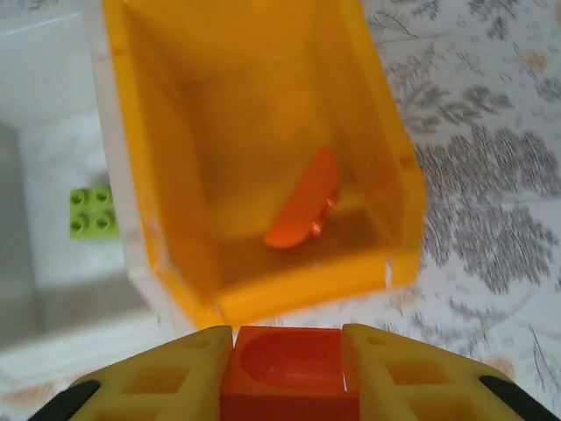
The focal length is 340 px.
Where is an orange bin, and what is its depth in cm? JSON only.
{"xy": [237, 88], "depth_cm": 23.5}
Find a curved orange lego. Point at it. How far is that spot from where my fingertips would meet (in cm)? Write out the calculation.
Where the fingertips would meet: at (287, 340), depth ≈ 9.3 cm
Curved orange lego: at (314, 197), depth ≈ 18.8 cm
Forward = object depth - fingertip depth = 18.8 - 9.3 = 9.5 cm
Right of the fingertips ≈ 1.6 cm
Down from the fingertips ≈ -4.2 cm
Distance = √(forward² + right² + down²) = √(9.5² + 1.6² + (-4.2)²) = 10.5 cm
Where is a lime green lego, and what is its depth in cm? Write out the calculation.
Pixel: (92, 210)
Edges: (94, 188), (94, 239)
Apparent size = 239 - 188 = 51 px
True size ≈ 3.1 cm
Distance = focal length · true size / apparent size = 340 · 3.1 / 51 = 20.7 cm
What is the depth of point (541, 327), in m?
0.203
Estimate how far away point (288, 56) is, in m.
0.235
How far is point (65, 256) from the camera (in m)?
0.225
